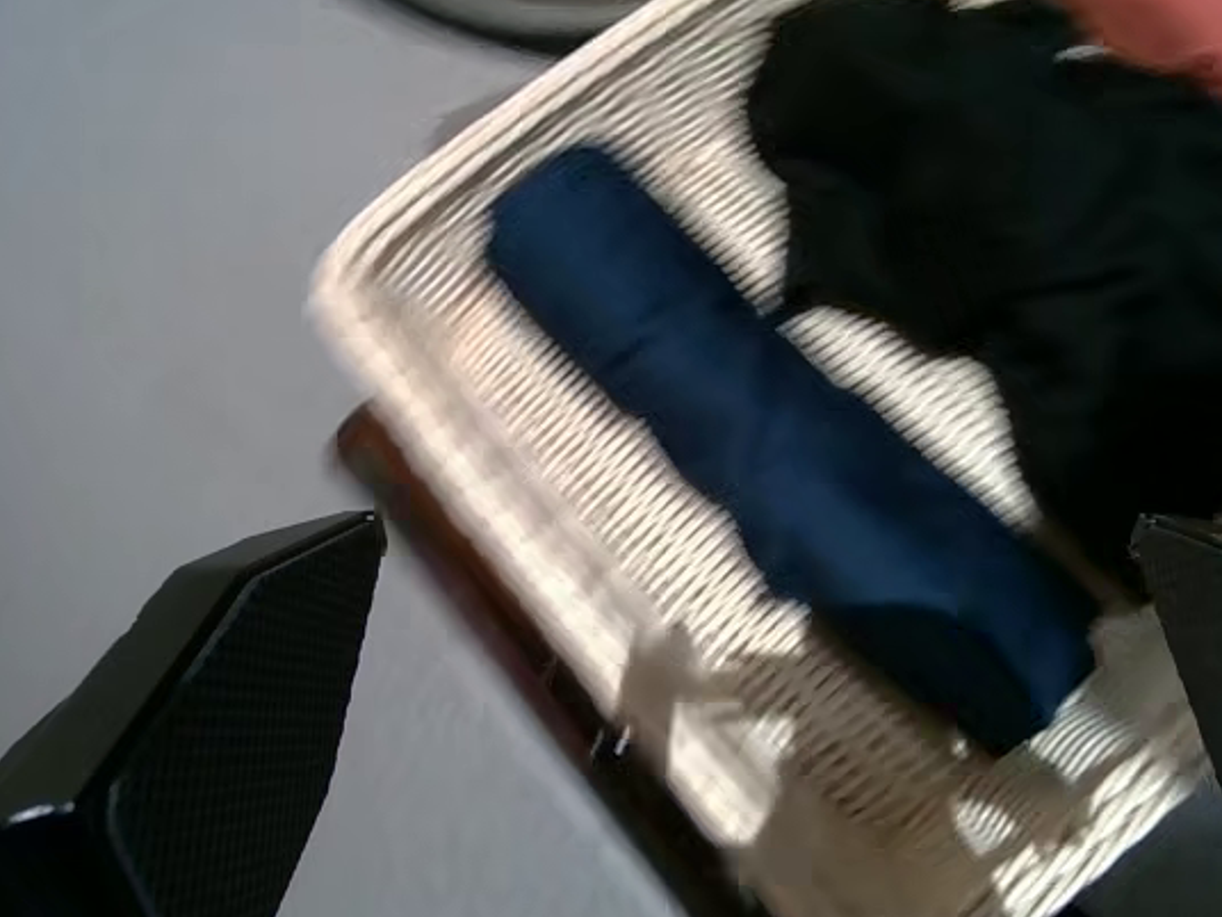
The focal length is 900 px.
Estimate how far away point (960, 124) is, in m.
0.288
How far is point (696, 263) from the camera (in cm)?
30.5
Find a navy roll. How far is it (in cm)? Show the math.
Pixel: (803, 468)
Edges: (498, 196), (1057, 707)
Size in the image = √((1057 - 498)² + (707 - 196)²) = 757 px
Actual size ≈ 24.8 cm
Depth = focal length × actual size / size in the image = 900 × 24.8 / 757 = 29.5 cm
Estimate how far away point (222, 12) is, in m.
0.469
